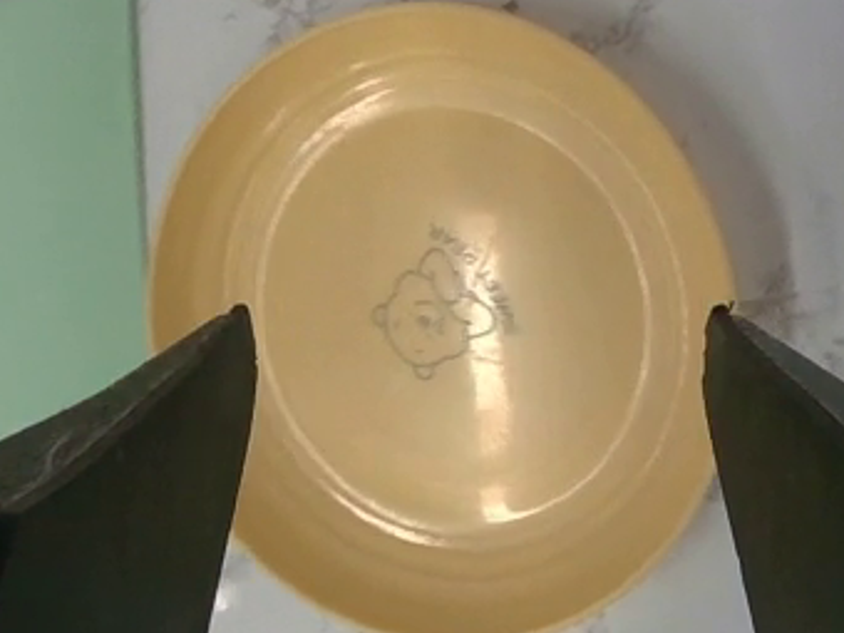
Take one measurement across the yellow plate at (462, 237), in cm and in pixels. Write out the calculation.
Actual size: about 19.3 cm
Edges: (325, 26), (578, 617)
Size in pixels = sqrt((578 - 325)^2 + (617 - 26)^2) = 643 px
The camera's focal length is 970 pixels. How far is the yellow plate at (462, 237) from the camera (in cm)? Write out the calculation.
Depth = focal length * actual size / size in pixels = 970 * 19.3 / 643 = 29.1 cm
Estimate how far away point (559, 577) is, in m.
0.293
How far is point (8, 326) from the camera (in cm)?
38.9
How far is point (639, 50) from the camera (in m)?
0.299
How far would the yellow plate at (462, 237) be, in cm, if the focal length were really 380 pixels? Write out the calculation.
Depth = focal length * actual size / size in pixels = 380 * 19.3 / 643 = 11.4 cm
